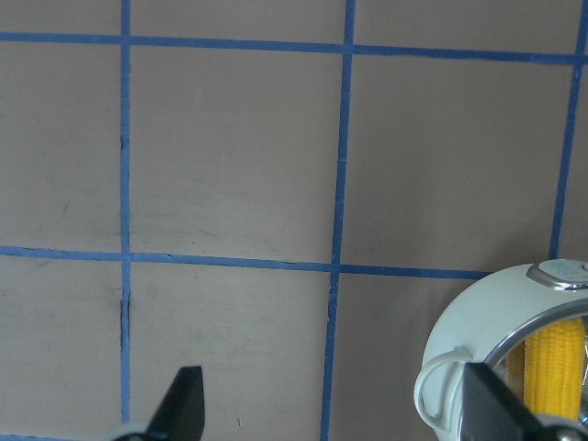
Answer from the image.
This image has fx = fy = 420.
Left of the end effector or right of it, where's the corn at (554, 349)? right
Would a 28 centimetres advance of the TCP along its approach vector fall short of the corn at (554, 349)? Answer yes or no. no
